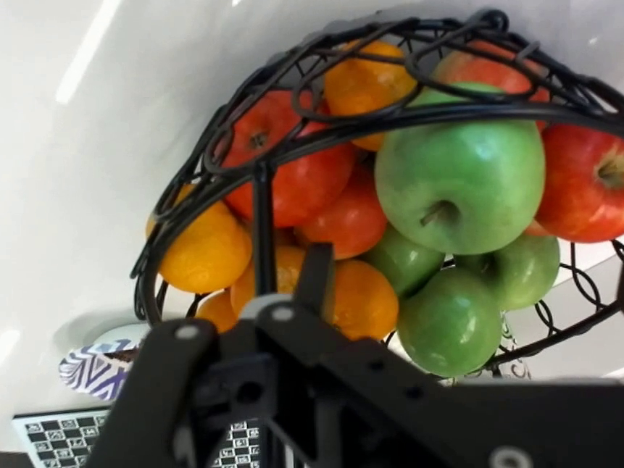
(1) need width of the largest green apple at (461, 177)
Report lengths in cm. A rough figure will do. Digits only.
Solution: 7
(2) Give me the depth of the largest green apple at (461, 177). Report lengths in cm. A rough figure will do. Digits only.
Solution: 20
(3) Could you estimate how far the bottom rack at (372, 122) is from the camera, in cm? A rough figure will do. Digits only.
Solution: 19
